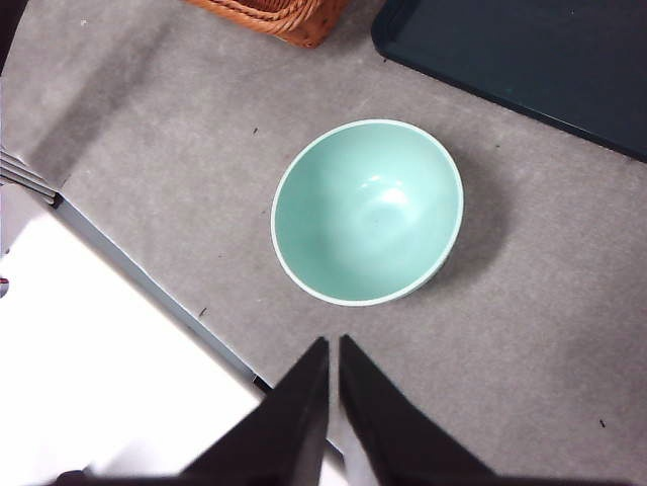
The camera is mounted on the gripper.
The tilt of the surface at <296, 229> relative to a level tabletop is 61 deg.
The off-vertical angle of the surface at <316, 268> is 32 deg.
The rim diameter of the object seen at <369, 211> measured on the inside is 117 mm.
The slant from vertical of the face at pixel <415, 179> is 41 deg.
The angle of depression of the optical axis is 63 deg.
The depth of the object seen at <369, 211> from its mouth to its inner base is 47 mm.
